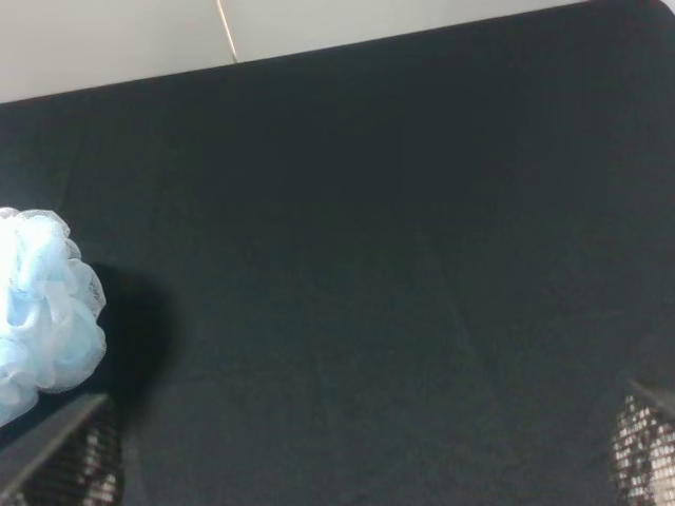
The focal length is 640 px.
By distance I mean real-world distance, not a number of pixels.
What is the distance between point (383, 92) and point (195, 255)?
24.0 cm

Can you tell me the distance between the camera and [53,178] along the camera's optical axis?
1.899 ft

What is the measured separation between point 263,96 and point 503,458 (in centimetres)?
40.5

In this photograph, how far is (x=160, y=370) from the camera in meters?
0.436

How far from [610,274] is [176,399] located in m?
0.303

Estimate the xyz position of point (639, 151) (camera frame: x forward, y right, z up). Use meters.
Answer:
(0.515, 0.238, 0.082)

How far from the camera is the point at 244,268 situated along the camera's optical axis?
486mm

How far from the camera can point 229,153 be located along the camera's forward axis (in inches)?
22.56

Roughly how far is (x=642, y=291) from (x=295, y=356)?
23.5 centimetres

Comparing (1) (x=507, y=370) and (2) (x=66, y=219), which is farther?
(2) (x=66, y=219)

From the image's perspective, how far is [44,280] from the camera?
40.0 cm

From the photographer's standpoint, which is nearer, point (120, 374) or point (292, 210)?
point (120, 374)

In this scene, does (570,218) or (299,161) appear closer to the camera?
(570,218)

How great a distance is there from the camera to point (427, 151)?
544mm

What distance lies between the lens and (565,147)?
1.731ft

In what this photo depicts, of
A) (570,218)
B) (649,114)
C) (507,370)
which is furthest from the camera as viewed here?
(649,114)

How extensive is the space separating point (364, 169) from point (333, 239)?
3.17 inches

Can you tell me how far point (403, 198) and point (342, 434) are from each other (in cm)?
20.2

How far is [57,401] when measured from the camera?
431 mm

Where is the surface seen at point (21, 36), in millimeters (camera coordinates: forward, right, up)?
(624, -306, 210)

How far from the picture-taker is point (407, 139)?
557 mm

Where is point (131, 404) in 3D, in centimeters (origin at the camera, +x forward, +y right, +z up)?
(42.2, -13.6, -9.8)

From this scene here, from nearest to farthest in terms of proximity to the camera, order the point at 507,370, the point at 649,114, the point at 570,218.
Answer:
the point at 507,370, the point at 570,218, the point at 649,114
